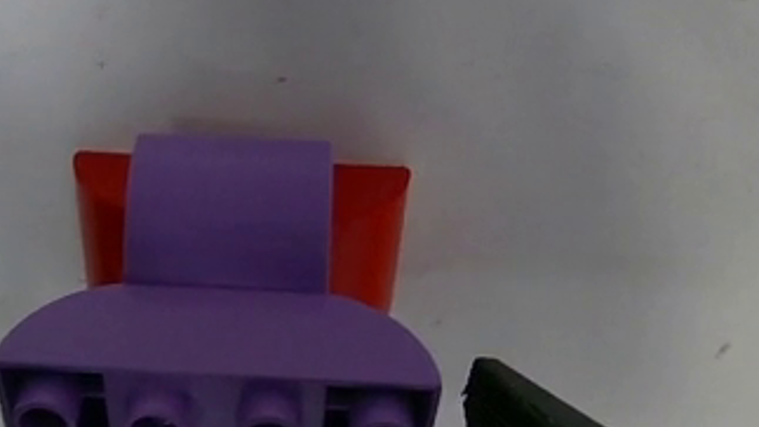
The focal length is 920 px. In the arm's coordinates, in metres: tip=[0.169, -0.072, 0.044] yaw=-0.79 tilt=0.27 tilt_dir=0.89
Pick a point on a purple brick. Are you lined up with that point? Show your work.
Purple brick: pixel (222, 381)
Spot straight below the gripper: (214, 368)
Gap right in the image ≈ 0.002 m
Gap up in the image ≈ 0.013 m
Image right, in the arm's axes = (cos(yaw), sin(yaw)) = (cos(-0.79), sin(-0.79)) = (0.704, -0.710)
Image up, in the arm's axes = (-sin(yaw), cos(yaw)) = (0.710, 0.704)
Move = gap right × image right + gap up × image up = 0.002 × (0.704, -0.710) + 0.013 × (0.710, 0.704) = (0.011, 0.008) m
New position = tip + move = (0.169, -0.072) + (0.011, 0.008) = (0.180, -0.064) m
Distance to move = √(0.011² + 0.008²) = 0.014 m
Lined up (within 0.02 m)? 0.014 < 0.02, so yes
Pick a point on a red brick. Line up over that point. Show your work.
Red brick: pixel (374, 219)
Spot straight below the gripper: (214, 368)
Gap right in the image ≈ 0.027 m
Gap up in the image ≈ 0.009 m
Image right, in the arm's axes = (cos(yaw), sin(yaw)) = (cos(-0.79), sin(-0.79)) = (0.704, -0.710)
Image up, in the arm's axes = (-sin(yaw), cos(yaw)) = (0.710, 0.704)
Move = gap right × image right + gap up × image up = 0.027 × (0.704, -0.710) + 0.009 × (0.710, 0.704) = (0.025, -0.013) m
New position = tip + move = (0.169, -0.072) + (0.025, -0.013) = (0.194, -0.085) m
Distance to move = √(0.025² + (-0.013)²) = 0.028 m
Lined up before the move (within 0.02 m)? 0.028 ≥ 0.02, so no
